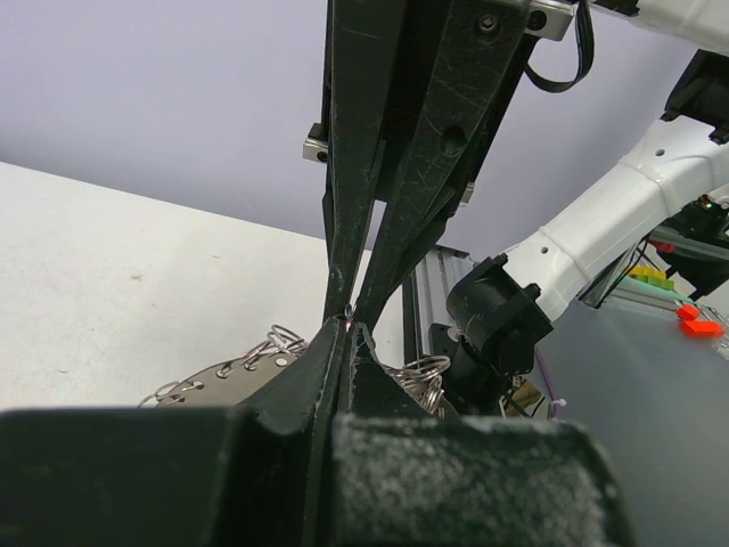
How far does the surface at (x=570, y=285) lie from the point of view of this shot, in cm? It's roughly 39.5 cm from the lens.
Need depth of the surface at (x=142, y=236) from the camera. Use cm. It's 56.9 cm away.
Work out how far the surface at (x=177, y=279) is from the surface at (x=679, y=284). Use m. Estimated: 1.685 m.
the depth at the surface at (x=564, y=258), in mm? Approximately 389 mm.
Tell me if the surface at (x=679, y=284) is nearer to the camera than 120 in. yes
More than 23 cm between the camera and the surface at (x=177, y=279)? yes
